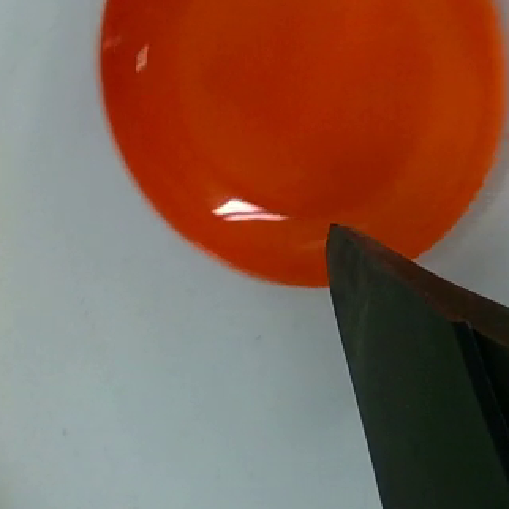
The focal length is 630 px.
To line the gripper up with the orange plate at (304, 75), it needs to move 5cm right.
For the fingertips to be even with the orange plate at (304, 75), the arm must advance 8cm.
